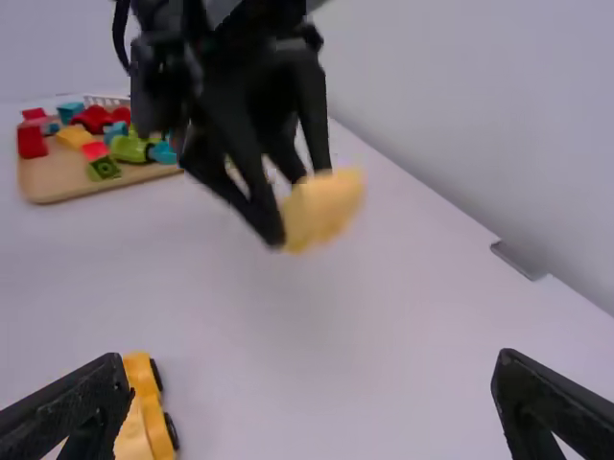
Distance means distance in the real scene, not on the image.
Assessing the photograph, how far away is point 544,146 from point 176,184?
45.8 centimetres

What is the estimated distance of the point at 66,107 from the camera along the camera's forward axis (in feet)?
2.06

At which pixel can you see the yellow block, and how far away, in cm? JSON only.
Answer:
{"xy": [325, 205], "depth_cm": 16.5}

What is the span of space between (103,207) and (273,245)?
374 millimetres

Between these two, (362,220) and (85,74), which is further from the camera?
(85,74)

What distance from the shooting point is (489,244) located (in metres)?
0.46

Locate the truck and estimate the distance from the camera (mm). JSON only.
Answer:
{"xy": [139, 436], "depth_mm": 235}

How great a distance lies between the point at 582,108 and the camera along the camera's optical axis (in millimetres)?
373

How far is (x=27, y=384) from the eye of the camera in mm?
295

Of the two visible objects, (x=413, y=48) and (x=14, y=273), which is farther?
(x=413, y=48)

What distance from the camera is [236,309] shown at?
362 mm

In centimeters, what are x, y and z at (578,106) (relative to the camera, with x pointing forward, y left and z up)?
(37.5, -27.3, 12.9)

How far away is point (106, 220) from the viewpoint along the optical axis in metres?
0.45

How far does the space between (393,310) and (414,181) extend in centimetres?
25.2

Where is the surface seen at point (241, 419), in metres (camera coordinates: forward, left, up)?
(0.284, 0.051, -0.140)

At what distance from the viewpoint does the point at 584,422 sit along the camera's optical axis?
64mm

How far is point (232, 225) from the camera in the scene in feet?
1.50

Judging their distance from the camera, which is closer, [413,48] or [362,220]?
[362,220]

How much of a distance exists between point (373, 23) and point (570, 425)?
2.087 feet
